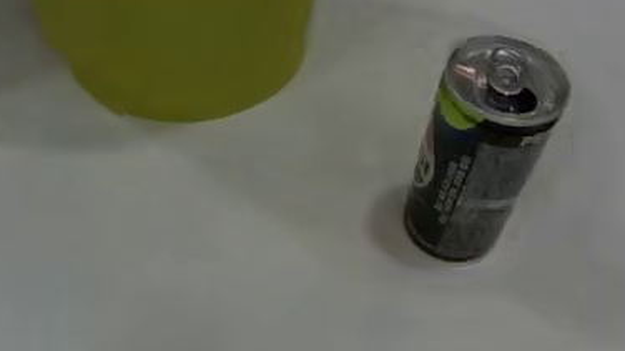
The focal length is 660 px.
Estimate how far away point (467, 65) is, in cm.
27.2
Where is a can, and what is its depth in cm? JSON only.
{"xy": [491, 115], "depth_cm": 25.8}
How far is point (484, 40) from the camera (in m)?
0.281
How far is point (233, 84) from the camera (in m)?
0.361
